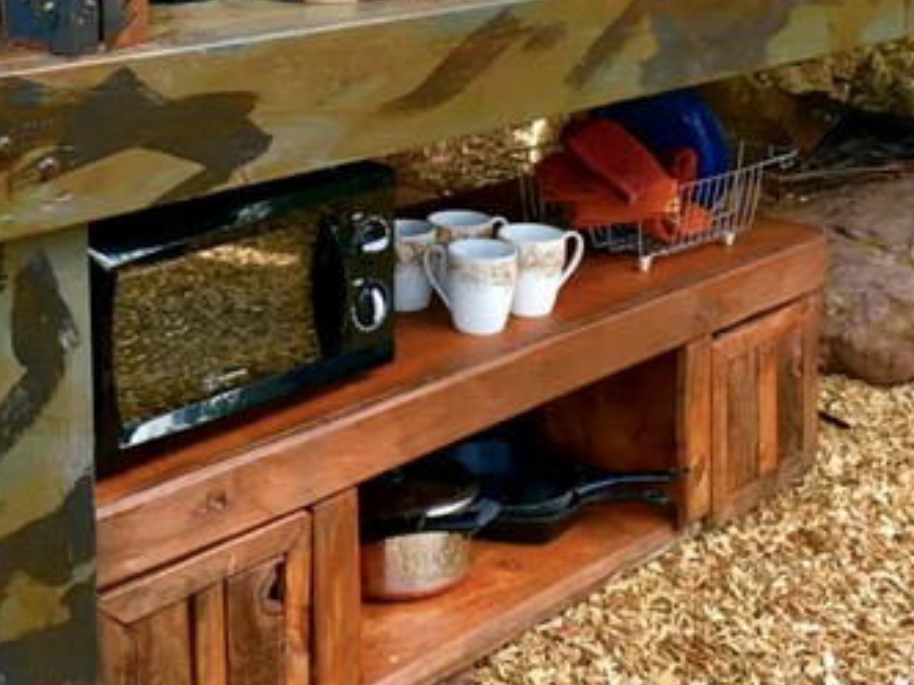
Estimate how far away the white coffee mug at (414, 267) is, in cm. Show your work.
Edge pixels: (414, 217), (414, 313)
Physical size ≈ 17.4 cm
Apparent size = 313 − 217 = 96 px
Focal length ≈ 1630 px
Depth = focal length × physical size / apparent size = 1630 × 17.4 / 96 = 295.4 cm
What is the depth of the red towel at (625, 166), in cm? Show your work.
Edge pixels: (576, 121), (665, 193)
Physical size ≈ 23.4 cm
Apparent size = √((665 − 576)² + (193 − 121)²) = 114 px
Depth = focal length × physical size / apparent size = 1630 × 23.4 / 114 = 334.6 cm
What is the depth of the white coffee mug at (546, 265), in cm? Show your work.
Edge pixels: (538, 222), (538, 319)
Physical size ≈ 17.4 cm
Apparent size = 319 − 222 = 97 px
Depth = focal length × physical size / apparent size = 1630 × 17.4 / 97 = 292.4 cm
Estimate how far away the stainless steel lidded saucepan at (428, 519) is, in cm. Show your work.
Edge pixels: (428, 458), (428, 597)
Physical size ≈ 25.1 cm
Apparent size = 597 − 458 = 139 px
Depth = focal length × physical size / apparent size = 1630 × 25.1 / 139 = 294.3 cm
